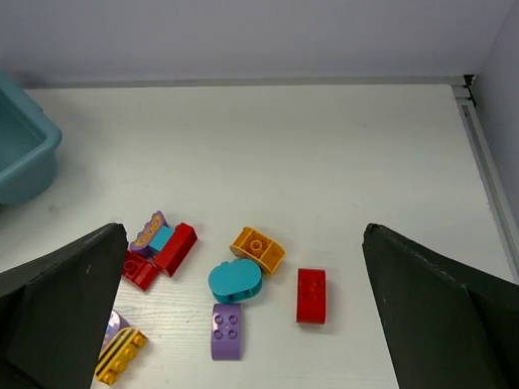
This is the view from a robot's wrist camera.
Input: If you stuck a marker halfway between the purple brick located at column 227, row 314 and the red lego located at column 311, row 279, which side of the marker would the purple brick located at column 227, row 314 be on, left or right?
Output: Left
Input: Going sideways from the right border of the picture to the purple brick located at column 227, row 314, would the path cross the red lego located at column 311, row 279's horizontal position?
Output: Yes
